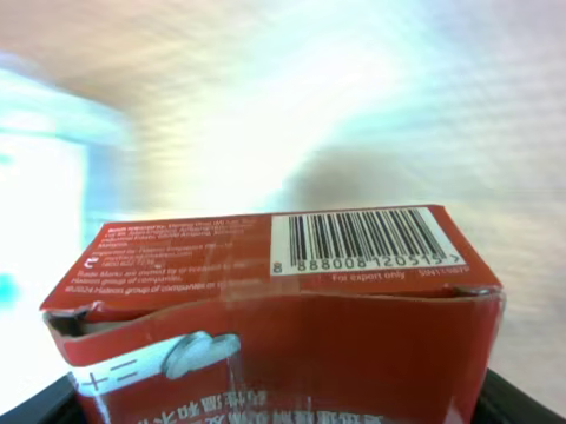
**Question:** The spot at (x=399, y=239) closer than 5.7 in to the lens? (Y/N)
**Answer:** Y

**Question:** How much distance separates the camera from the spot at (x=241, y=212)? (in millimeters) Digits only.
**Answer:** 252

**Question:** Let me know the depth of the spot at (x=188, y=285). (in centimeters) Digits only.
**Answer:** 6.1

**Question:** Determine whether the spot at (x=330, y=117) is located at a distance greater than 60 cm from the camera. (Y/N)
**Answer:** N

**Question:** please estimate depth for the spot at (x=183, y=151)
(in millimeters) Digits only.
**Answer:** 250

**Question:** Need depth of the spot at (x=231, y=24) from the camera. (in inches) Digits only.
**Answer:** 9.2

